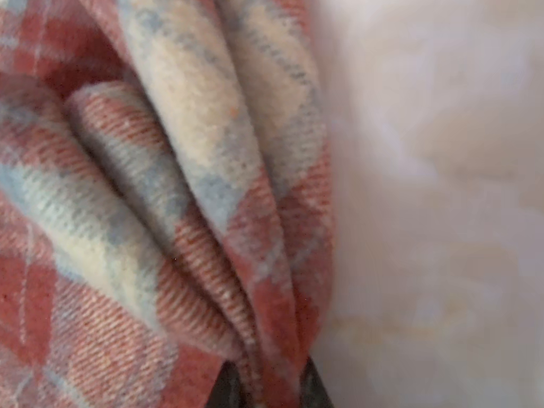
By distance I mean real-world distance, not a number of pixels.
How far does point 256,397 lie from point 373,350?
1.38 inches

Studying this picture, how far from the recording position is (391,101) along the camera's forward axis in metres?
0.087

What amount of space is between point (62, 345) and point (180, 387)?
0.148 feet

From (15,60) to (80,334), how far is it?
0.090 m

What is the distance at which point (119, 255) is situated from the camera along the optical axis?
9.1 cm

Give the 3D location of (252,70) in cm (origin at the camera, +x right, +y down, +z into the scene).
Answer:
(-0.5, -3.1, 8.7)

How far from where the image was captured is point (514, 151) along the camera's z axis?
0.256 ft

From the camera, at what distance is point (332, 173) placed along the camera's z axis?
9.7 centimetres

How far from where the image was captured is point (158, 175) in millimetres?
94

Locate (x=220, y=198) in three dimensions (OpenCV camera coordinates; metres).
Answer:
(-0.012, -0.002, 0.082)

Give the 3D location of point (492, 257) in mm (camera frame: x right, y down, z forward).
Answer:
(51, 11, 84)

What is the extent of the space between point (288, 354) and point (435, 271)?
0.133 ft

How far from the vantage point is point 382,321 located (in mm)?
98

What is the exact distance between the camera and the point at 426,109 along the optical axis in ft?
0.276

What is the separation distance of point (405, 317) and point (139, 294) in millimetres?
69

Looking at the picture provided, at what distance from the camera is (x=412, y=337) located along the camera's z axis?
0.095m

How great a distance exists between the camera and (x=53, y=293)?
0.120m

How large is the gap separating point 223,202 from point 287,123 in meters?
0.025
